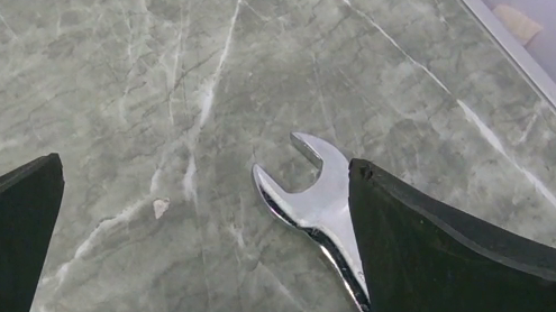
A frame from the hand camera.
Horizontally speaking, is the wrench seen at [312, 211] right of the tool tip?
Yes.

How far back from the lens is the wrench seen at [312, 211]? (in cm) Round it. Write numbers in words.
Twenty-one centimetres.

